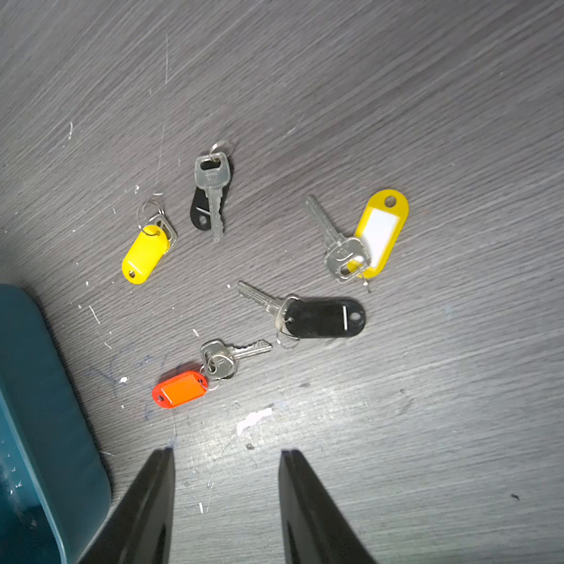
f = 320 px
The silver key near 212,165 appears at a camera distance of 21.1 centimeters.
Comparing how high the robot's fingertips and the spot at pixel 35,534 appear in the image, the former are higher.
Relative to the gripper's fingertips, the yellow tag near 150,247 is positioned 6.5 centimeters to the left, 0.5 centimeters up and 15.7 centimeters forward.
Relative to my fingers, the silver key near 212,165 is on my left.
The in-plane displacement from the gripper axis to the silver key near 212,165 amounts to 1.8 centimeters to the left and 5.9 centimeters up.
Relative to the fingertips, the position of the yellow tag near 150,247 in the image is higher.
